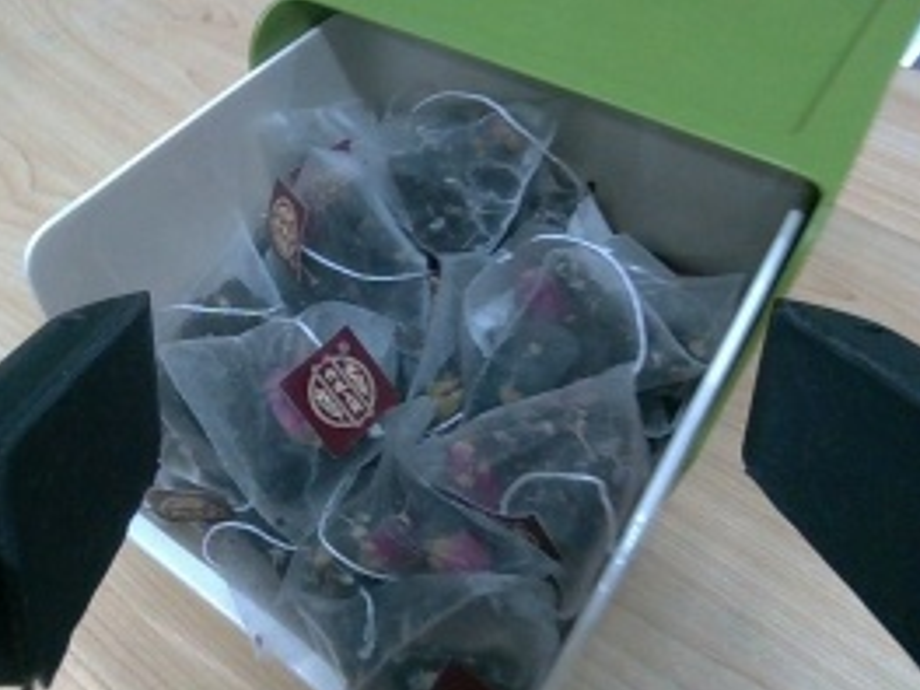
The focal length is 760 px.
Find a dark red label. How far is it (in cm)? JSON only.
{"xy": [337, 390], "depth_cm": 16.0}
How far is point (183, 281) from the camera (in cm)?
20.3
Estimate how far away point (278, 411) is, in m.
0.160
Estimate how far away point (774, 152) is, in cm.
15.2
